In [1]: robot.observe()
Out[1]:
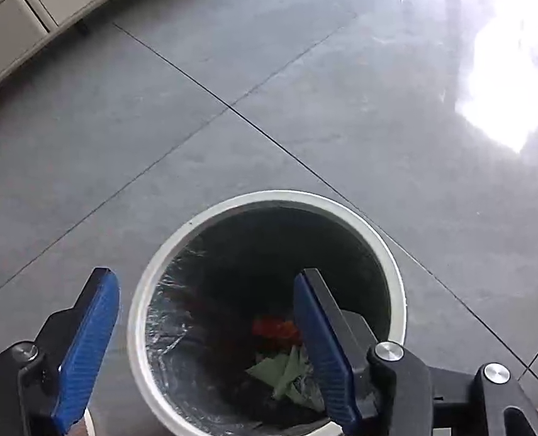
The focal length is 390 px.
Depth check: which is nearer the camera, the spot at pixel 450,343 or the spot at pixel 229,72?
The spot at pixel 450,343.

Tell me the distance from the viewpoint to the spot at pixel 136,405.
0.552 meters.

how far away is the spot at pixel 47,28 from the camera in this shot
1.162 meters.

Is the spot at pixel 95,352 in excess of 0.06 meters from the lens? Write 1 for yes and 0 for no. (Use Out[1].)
1

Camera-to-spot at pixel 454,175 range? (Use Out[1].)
0.628 meters.

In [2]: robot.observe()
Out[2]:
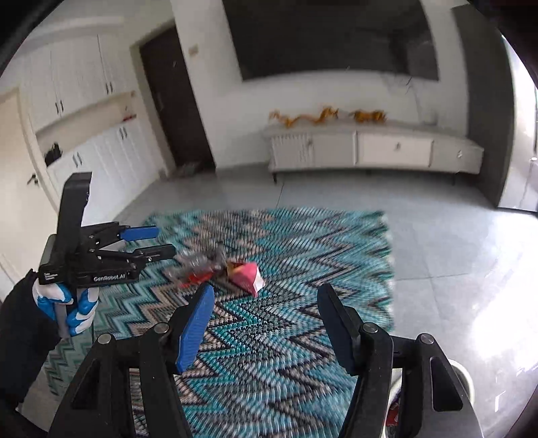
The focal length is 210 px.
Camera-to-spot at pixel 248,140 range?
1.594 meters.

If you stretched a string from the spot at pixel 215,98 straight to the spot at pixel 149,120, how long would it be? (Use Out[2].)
1.333 meters.

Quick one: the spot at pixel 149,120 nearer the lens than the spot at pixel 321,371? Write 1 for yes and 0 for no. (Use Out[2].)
0

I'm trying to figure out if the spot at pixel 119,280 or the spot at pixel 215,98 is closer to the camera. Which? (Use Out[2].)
The spot at pixel 119,280.

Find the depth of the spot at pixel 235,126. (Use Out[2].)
1.531 meters.

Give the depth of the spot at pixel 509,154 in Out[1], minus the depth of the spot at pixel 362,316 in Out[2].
0.411 meters.

